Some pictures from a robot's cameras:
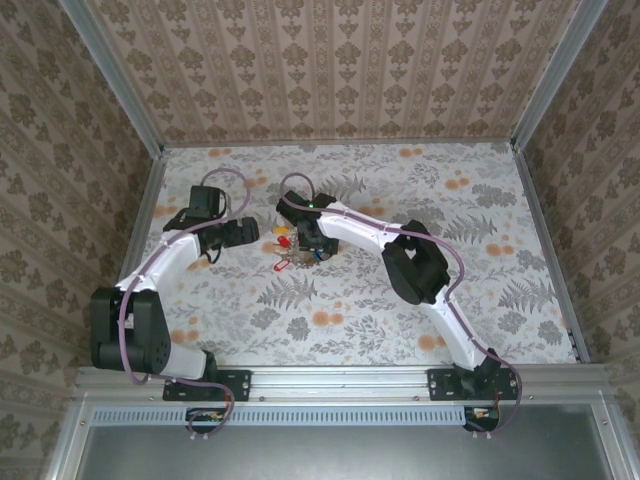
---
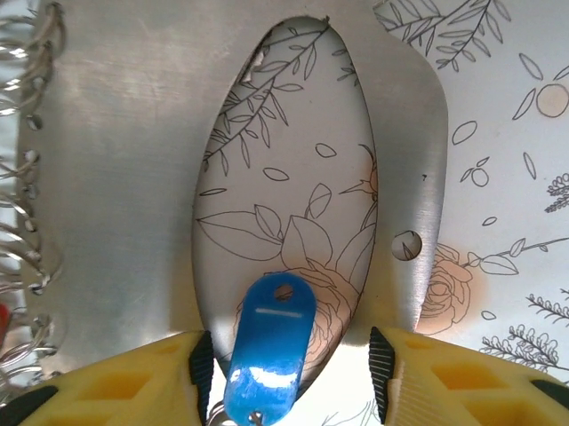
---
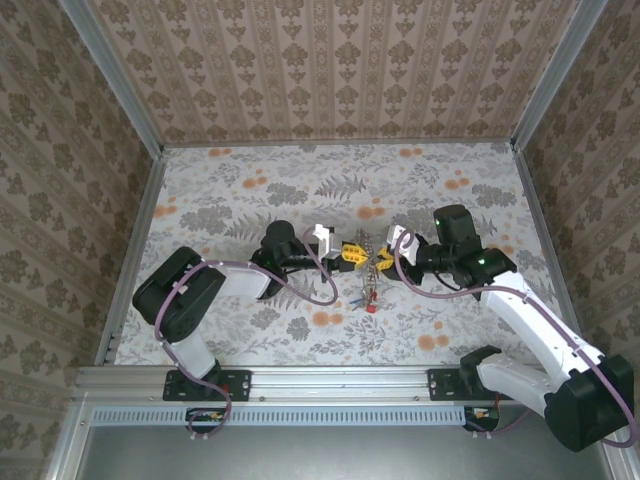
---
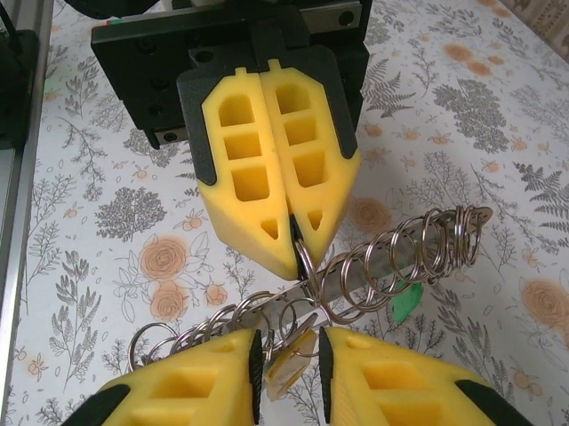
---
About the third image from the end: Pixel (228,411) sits 0.102 m from the camera.
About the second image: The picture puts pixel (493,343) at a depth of 0.109 m.
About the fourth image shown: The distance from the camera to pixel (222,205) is 0.103 m.
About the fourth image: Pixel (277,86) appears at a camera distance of 0.111 m.
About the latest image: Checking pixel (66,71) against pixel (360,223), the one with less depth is pixel (360,223).
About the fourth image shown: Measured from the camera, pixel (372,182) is 0.362 m away.
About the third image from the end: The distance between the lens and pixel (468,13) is 0.093 m.
